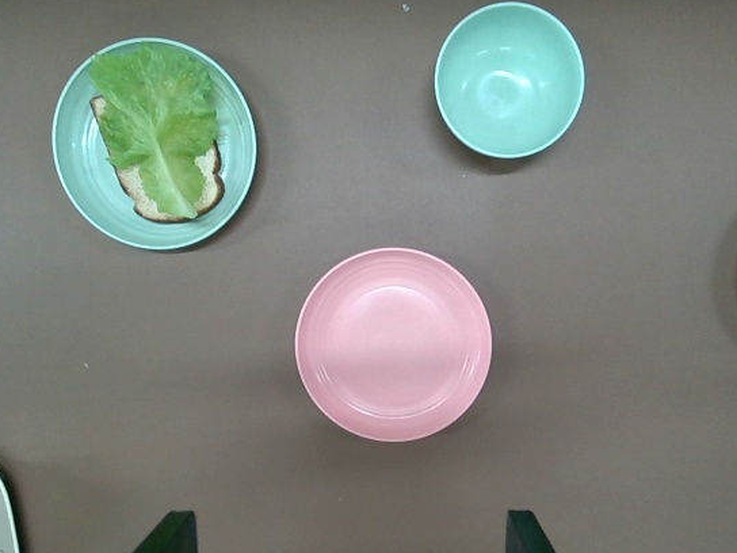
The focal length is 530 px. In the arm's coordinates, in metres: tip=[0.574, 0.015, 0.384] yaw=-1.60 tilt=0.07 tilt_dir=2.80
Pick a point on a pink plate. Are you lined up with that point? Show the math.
Pink plate: at (392, 338)
Spot straight below the gripper: (384, 326)
Error right in the image ≈ 0.008 m
Error up in the image ≈ -0.012 m
Image right, in the arm's axes = (cos(yaw), sin(yaw)) = (cos(-1.60), sin(-1.60)) = (-0.029, -1.000)
Image up, in the arm's axes = (-sin(yaw), cos(yaw)) = (1.000, -0.029)
Move = error right · image right + error up · image up = 0.008 · (-0.029, -1.000) + (-0.012) · (1.000, -0.029) = (-0.012, -0.008) m
New position = tip + move = (0.574, 0.015) + (-0.012, -0.008) = (0.562, 0.007) m
Distance to move = √((-0.012)² + (-0.008)²) = 0.014 m
Lined up (within 0.02 m)? 0.014 < 0.02, so yes
